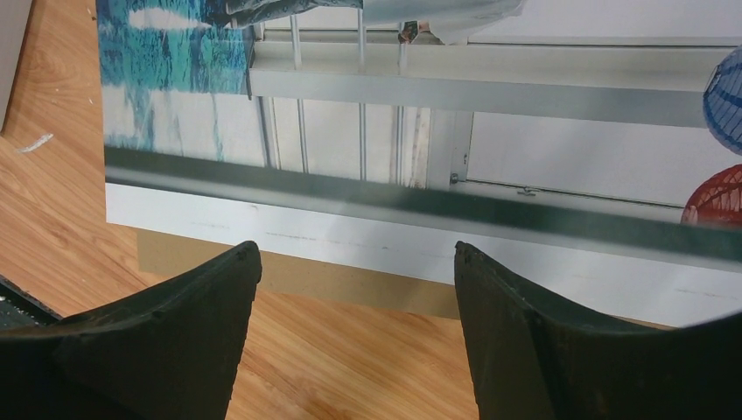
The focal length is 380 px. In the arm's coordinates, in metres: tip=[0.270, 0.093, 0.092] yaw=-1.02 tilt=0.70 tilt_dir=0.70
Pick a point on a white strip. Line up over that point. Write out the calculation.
White strip: pixel (675, 295)
Where the gripper would land: (369, 223)
Offset right in the image ≈ 0.141 m
Offset up in the image ≈ -0.026 m
Image right, in the arm's axes = (cos(yaw), sin(yaw)) = (cos(-1.02), sin(-1.02)) = (0.523, -0.852)
Image up, in the arm's axes = (-sin(yaw), cos(yaw)) = (0.852, 0.523)
Move = offset right * image right + offset up * image up = 0.141 * (0.523, -0.852) + (-0.026) * (0.852, 0.523) = (0.052, -0.134) m
Goal = tip + move = (0.270, 0.093) + (0.052, -0.134) = (0.322, -0.041) m
Distance to move = sqrt(0.052^2 + (-0.134)^2) = 0.144 m
Lined up already (within 0.02 m)? 0.144 >= 0.02, so no
